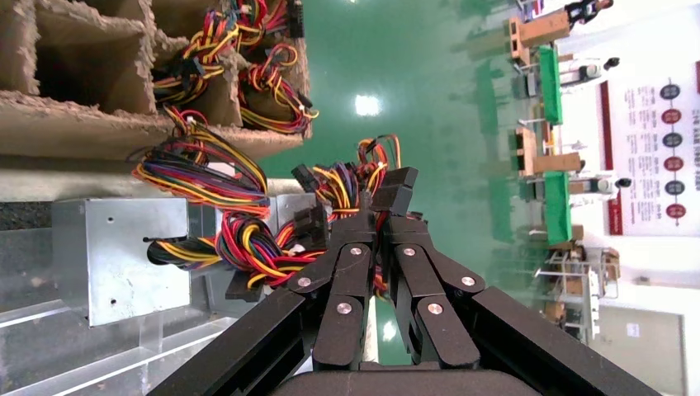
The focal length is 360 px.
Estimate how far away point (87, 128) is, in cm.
29.5
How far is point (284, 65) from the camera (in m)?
0.474
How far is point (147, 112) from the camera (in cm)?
34.1
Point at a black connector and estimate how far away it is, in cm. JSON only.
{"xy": [302, 173], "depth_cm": 47.7}
